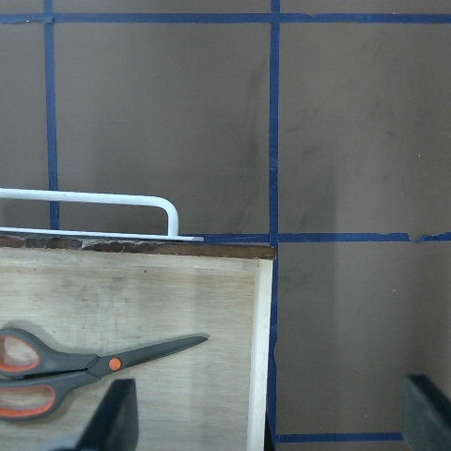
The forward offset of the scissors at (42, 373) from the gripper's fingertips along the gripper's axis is 20.7 cm.
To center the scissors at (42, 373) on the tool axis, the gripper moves 17.7 cm left and 8.8 cm down.
